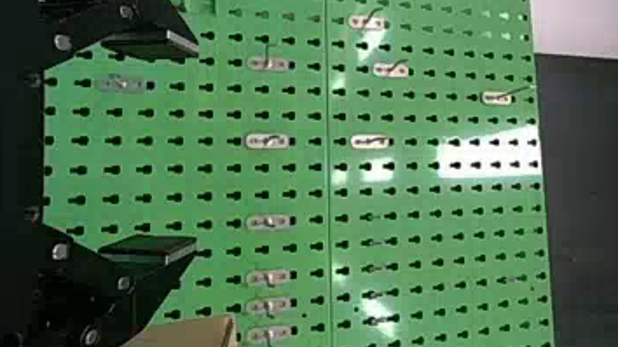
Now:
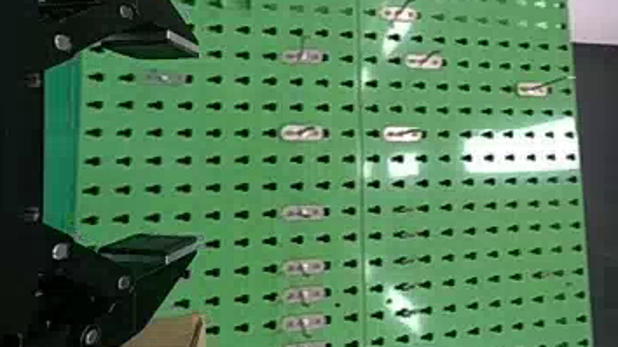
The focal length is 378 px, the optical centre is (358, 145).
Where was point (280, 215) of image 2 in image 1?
[244, 225]
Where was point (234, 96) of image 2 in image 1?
[198, 103]
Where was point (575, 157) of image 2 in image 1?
[538, 164]
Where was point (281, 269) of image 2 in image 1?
[246, 280]
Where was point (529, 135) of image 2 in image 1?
[494, 142]
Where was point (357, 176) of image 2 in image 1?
[323, 185]
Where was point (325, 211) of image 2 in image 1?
[291, 220]
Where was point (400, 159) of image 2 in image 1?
[368, 167]
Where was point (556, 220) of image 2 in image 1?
[520, 226]
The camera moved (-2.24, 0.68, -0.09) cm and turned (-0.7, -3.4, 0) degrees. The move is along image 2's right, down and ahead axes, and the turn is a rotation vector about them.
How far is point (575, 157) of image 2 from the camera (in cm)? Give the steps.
Same point in image 1: (538, 164)
Lens distortion: small
With the camera's turn undone = (538, 164) rotated by (0.7, 3.4, 0) degrees = (566, 160)
Parallax in x = 566 − 575 = -9 px, too small to triangulate
Depth ≈ 92.2 cm
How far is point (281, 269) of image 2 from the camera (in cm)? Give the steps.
Same point in image 1: (246, 280)
Lens distortion: small
With the camera's turn undone = (246, 280) rotated by (0.7, 3.4, 0) degrees = (270, 273)
Parallax in x = 270 − 281 = -11 px
Pixels from centre = 270 − 358 = -88 px
Depth = (focal length × move right − pixels from centre × move ahead) / parallax = (378 × (-2.24) − (-88) × (-0.09)) / (-11) = (-846.72 − 7.92) / (-11) = -854.64 / (-11) = 77.7 cm
